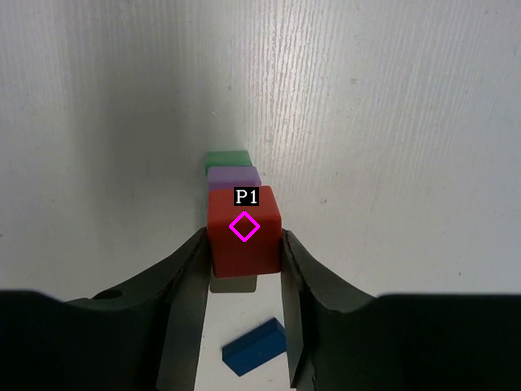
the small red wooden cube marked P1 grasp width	3.0 cm.
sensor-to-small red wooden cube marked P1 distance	12.8 cm.
